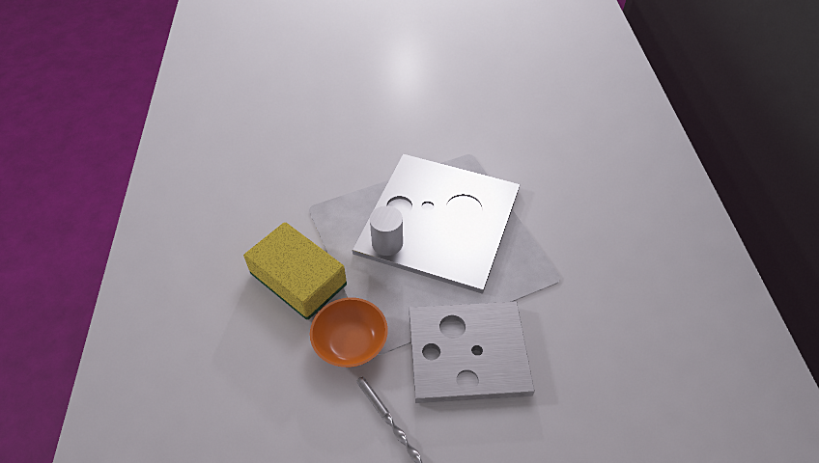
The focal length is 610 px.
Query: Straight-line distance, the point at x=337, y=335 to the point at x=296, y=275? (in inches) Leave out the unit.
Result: 3.3
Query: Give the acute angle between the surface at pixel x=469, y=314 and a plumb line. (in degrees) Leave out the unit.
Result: 90
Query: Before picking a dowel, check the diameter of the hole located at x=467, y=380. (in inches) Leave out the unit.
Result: 1.0
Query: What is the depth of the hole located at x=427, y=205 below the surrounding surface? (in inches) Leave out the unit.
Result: 0.2
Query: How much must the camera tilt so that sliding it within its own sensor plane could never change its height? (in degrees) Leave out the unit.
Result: 38
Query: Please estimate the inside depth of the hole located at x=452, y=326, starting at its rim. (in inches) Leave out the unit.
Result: 0.4
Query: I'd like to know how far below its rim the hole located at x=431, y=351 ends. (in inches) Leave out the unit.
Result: 0.4
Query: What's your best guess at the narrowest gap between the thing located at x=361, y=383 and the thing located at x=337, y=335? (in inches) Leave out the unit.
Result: 0.5
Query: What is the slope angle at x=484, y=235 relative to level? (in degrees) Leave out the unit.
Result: 0
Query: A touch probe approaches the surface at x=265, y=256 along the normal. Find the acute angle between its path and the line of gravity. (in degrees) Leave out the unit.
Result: 0
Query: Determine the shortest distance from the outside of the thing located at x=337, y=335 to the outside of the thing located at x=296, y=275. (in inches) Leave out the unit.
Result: 0.5
